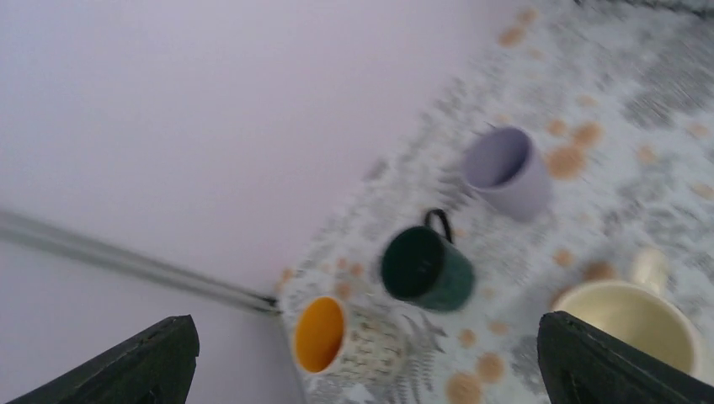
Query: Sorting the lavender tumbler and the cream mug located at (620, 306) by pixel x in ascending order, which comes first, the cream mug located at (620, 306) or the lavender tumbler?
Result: The lavender tumbler
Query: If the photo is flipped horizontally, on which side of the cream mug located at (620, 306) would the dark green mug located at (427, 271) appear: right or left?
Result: Right
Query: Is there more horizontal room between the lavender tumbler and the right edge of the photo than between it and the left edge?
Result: No
